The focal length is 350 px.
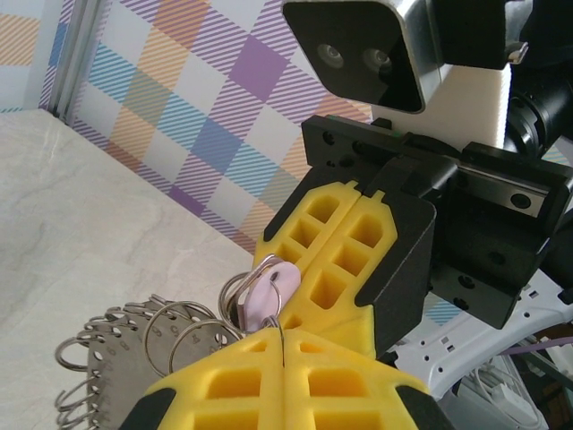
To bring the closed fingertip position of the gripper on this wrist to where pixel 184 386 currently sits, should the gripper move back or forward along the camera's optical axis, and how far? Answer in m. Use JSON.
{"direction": "back", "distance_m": 0.029}

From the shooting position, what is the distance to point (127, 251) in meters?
0.54

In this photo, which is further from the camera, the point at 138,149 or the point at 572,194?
the point at 138,149

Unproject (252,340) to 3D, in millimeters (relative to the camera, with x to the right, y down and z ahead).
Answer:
(-7, 29, 82)

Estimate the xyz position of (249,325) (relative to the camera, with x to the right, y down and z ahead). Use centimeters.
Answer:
(-0.9, 3.2, 10.3)

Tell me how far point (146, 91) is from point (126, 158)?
0.519ft

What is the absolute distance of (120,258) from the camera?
522 mm

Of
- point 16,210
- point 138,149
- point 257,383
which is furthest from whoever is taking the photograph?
point 138,149

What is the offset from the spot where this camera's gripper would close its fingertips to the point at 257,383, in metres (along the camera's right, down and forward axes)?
(-0.006, -0.001, -0.021)

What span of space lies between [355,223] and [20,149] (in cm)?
66.5

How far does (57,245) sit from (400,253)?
509 mm

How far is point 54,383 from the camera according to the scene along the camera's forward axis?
1.153 ft

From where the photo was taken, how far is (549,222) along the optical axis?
113 millimetres

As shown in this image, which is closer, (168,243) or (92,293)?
(92,293)

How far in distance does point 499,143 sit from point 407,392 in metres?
0.10

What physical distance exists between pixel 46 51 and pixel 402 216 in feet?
2.61

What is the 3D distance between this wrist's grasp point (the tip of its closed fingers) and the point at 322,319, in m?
0.02

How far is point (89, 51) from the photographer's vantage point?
70.6 cm

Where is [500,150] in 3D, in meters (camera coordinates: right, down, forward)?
(0.075, -0.023, 0.119)

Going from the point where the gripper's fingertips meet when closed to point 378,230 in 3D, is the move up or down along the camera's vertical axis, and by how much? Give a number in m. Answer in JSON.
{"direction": "up", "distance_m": 0.030}

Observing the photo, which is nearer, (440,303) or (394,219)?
(394,219)

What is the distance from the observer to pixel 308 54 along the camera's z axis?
115mm

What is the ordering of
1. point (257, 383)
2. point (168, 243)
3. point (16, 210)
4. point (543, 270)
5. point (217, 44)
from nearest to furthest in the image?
point (257, 383) < point (543, 270) < point (16, 210) < point (168, 243) < point (217, 44)

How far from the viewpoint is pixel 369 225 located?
0.385ft

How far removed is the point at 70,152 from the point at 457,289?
0.70m

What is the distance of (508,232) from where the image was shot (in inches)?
4.76

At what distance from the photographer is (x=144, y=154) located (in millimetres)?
774
